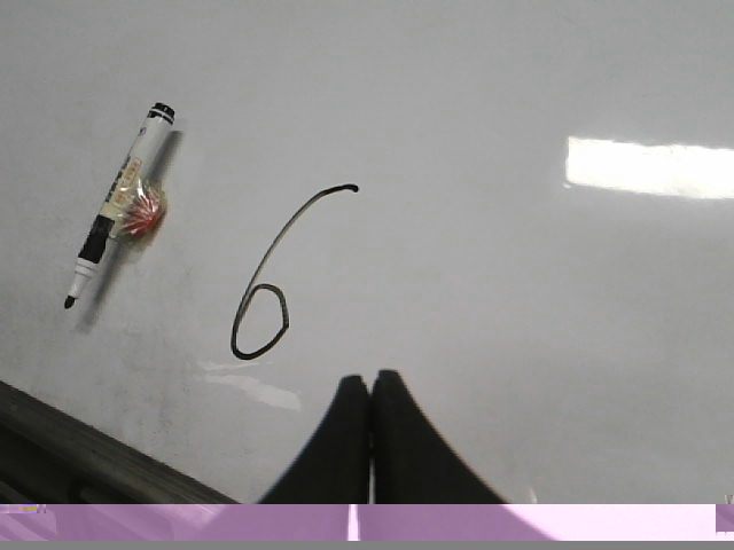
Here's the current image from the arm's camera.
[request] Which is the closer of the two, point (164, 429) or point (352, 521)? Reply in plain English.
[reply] It's point (352, 521).
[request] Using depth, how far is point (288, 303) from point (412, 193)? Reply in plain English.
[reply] ~8.8 centimetres
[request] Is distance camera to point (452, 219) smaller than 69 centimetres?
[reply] yes
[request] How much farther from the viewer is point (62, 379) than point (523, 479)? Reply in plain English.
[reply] 12.2 centimetres farther.
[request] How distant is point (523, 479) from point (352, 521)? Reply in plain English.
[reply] Straight line: 18.4 centimetres.
